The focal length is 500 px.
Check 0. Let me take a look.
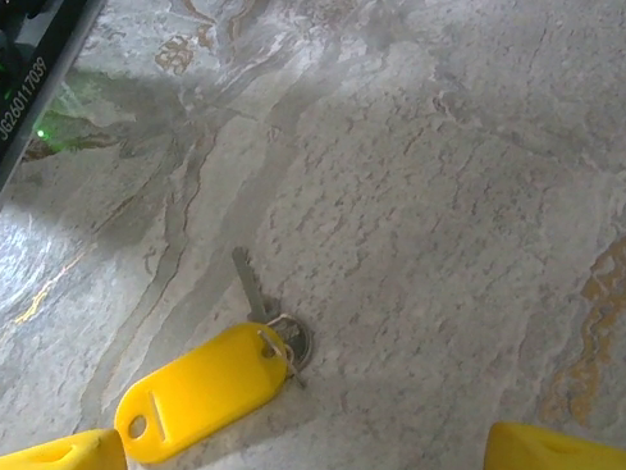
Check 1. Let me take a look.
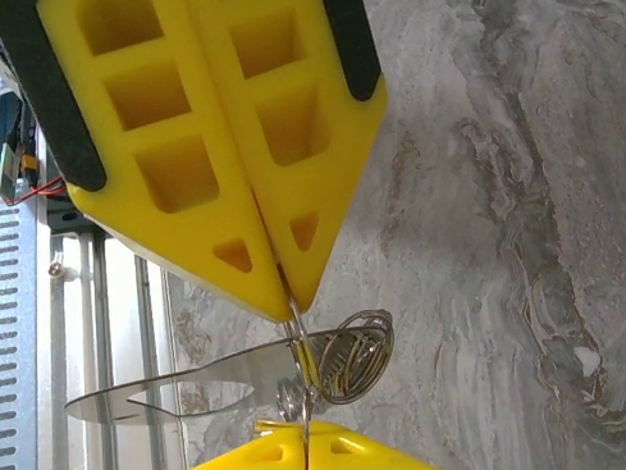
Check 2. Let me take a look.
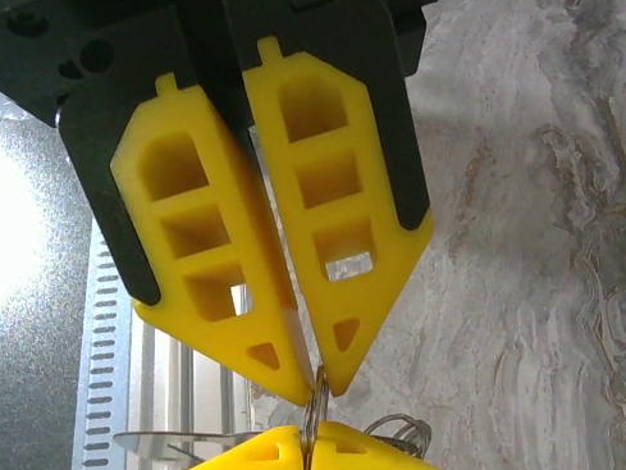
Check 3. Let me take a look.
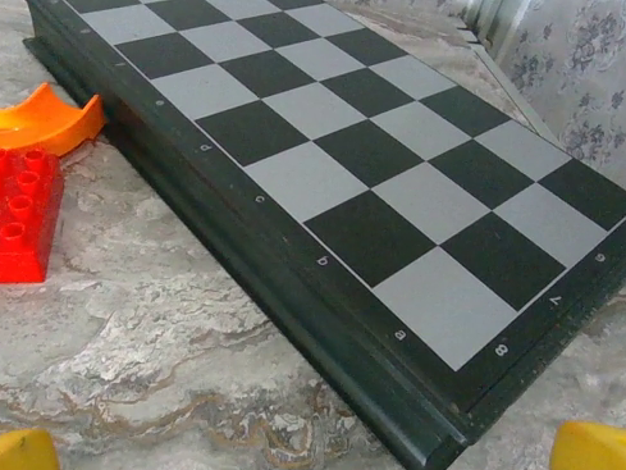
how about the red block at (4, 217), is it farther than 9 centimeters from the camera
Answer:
yes
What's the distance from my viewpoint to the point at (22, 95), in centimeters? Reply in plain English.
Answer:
Roughly 29.3 centimeters from the viewpoint.
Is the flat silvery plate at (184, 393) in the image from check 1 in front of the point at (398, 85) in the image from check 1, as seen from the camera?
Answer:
yes
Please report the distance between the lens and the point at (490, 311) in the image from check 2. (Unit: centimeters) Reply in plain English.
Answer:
Estimated at 37.6 centimeters.
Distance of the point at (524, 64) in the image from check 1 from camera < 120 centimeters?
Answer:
yes
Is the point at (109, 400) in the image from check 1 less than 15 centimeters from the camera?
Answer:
no
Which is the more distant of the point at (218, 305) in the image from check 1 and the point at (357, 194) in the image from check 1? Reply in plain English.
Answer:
The point at (357, 194) in the image from check 1, I'd say.
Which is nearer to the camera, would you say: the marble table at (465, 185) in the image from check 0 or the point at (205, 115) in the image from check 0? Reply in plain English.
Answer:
Going with the marble table at (465, 185) in the image from check 0.
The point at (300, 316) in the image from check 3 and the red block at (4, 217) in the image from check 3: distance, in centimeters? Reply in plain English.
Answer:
Close to 13.0 centimeters.
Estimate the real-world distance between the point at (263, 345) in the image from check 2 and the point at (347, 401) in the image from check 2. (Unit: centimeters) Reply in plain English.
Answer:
It's about 28.0 centimeters.
